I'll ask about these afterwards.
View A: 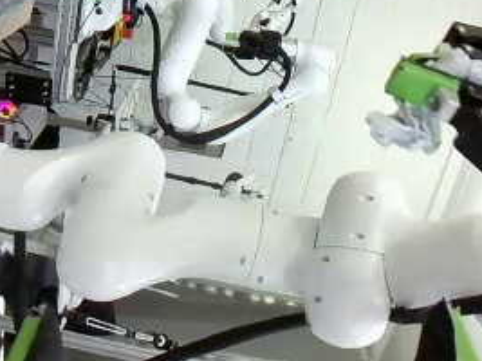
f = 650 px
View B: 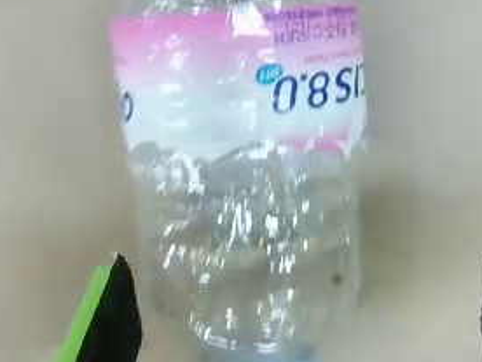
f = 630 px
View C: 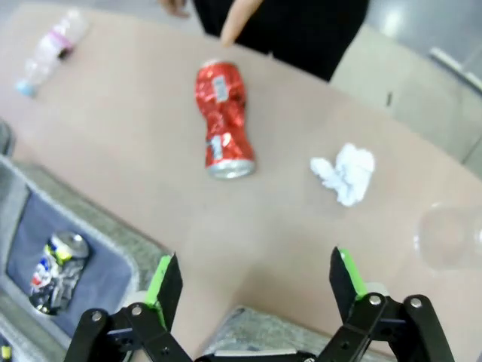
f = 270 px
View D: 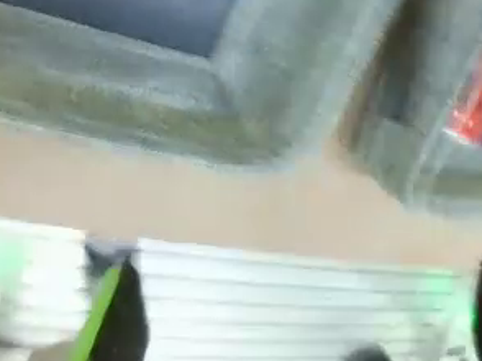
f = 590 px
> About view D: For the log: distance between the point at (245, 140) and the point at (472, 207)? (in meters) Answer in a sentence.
From the point at (245, 140) to the point at (472, 207) it is 0.2 m.
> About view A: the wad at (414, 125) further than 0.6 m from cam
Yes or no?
no
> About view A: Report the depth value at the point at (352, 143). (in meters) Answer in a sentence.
The point at (352, 143) lies at roughly 3.9 m from the camera.
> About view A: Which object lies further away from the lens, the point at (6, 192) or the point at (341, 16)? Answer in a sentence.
For the point at (6, 192) versus the point at (341, 16), the deeper object is the point at (341, 16).
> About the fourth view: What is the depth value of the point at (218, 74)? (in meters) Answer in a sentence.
Measured from the camera, the point at (218, 74) is 0.3 m away.
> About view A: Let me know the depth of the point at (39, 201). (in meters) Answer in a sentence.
Relative to the camera, the point at (39, 201) sits at a depth of 0.8 m.
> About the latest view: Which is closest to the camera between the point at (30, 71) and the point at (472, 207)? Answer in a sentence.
Out of the point at (30, 71) and the point at (472, 207), closest to the camera is the point at (30, 71).
